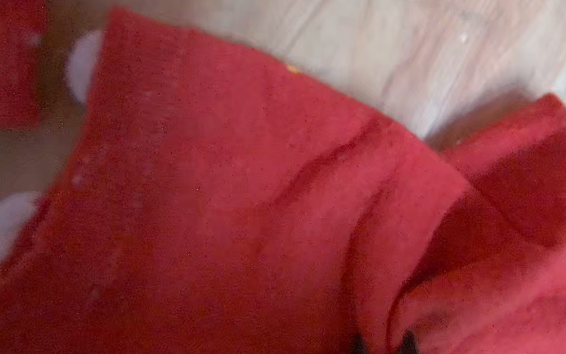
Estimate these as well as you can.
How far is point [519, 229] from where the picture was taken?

83 mm

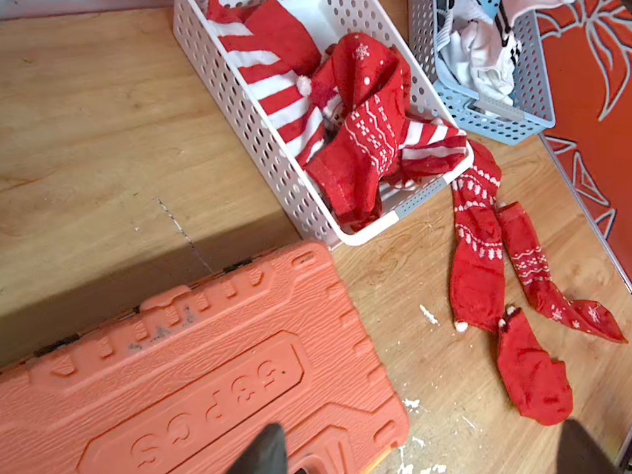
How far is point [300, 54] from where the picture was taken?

463 mm

